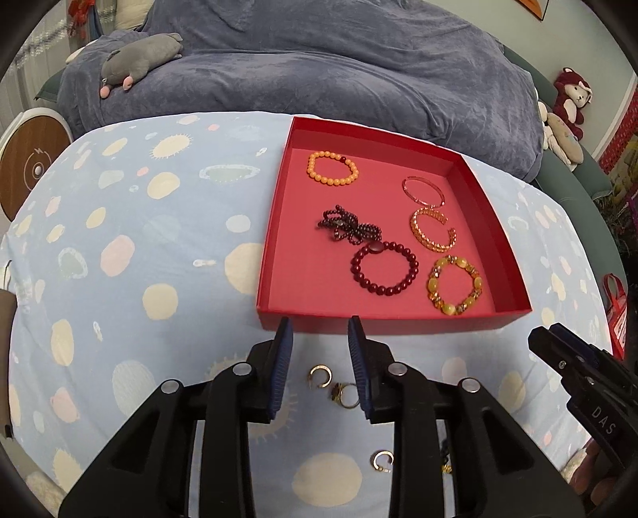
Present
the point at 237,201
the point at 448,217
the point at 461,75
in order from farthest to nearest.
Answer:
the point at 461,75 > the point at 448,217 > the point at 237,201

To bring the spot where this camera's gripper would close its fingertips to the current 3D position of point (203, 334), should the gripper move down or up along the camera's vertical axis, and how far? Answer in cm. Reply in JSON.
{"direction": "down", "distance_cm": 2.3}

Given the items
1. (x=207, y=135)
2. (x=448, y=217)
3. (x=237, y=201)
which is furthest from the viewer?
(x=207, y=135)

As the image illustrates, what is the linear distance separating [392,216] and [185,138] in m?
0.315

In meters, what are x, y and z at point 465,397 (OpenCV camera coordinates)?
(0.048, 0.045, 0.060)

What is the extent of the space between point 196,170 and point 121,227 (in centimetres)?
11.5

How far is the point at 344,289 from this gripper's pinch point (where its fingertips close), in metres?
0.077

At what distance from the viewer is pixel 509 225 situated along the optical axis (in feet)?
0.991

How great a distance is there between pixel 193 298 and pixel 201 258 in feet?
0.126

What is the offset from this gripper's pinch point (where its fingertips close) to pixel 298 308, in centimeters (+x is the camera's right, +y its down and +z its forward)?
(-1.7, 0.4, 5.9)

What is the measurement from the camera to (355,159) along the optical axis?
0.305 m

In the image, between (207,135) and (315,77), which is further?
(315,77)

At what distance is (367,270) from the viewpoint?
0.715 ft

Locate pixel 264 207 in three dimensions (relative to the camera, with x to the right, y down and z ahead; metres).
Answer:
(-0.055, -0.052, 0.241)

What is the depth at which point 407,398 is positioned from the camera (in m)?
0.064

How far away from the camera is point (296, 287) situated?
0.652ft

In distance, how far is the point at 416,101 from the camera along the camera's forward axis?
0.680 metres

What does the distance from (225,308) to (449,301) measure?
20.2 cm

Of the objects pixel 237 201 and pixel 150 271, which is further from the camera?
pixel 237 201

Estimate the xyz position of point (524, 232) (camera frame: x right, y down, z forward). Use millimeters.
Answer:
(342, -45, 303)

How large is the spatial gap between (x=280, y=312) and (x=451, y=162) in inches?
12.58

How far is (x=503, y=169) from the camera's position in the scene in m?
0.804

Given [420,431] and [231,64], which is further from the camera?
[231,64]

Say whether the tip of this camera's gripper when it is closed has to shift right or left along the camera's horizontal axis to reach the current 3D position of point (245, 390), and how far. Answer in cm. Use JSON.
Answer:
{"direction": "left", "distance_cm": 2.5}

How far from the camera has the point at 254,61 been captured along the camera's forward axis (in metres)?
0.685

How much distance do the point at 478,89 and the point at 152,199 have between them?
1306mm

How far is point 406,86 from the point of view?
2.280 feet
